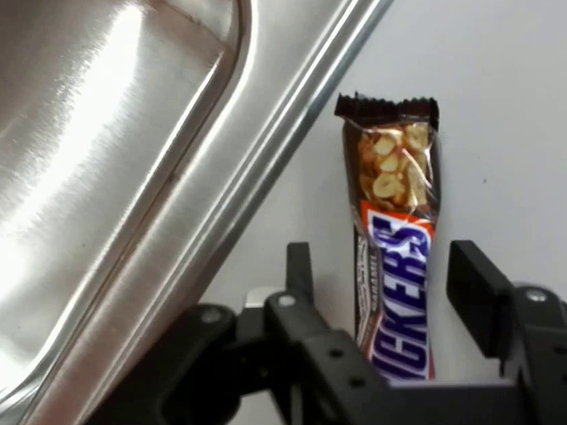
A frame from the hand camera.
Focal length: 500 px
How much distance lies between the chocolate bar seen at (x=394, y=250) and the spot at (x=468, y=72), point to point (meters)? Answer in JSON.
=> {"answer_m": 0.070}
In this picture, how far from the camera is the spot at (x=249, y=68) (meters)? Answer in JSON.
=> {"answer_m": 0.183}
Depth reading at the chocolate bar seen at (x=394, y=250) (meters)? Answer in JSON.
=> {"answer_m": 0.158}
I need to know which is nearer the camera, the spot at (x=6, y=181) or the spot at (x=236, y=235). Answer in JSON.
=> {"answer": "spot at (x=236, y=235)"}
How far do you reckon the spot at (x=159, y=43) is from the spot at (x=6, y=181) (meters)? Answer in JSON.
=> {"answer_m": 0.130}
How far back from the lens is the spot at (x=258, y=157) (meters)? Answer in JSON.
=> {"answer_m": 0.185}
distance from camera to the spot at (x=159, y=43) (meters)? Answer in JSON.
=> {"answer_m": 0.292}
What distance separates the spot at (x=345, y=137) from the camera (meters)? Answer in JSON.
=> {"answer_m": 0.165}
